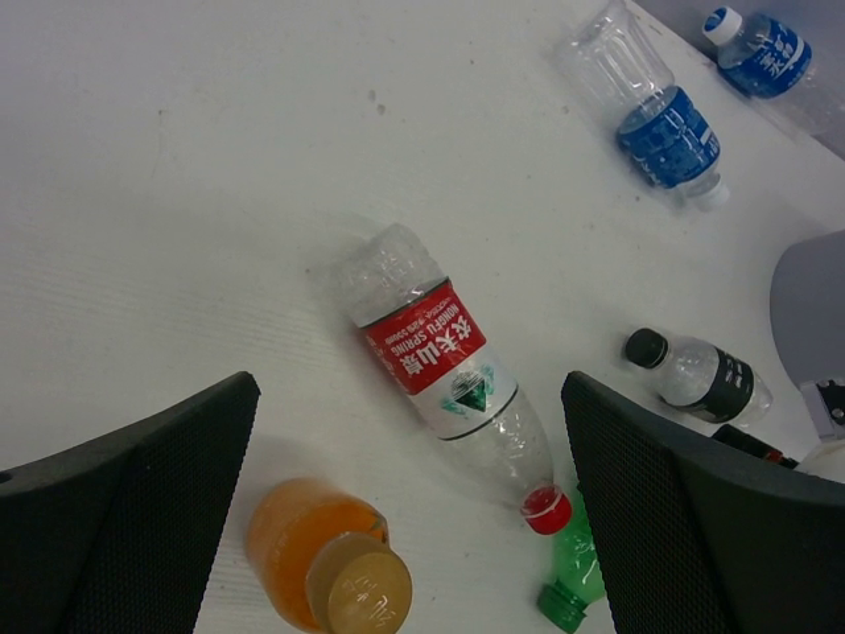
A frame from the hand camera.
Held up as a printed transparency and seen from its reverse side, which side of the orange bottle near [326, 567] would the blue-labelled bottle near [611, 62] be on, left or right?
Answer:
left
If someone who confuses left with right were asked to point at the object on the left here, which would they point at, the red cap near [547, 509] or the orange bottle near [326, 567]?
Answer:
the red cap
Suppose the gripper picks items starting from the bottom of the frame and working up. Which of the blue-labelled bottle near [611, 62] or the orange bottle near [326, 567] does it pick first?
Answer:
the orange bottle
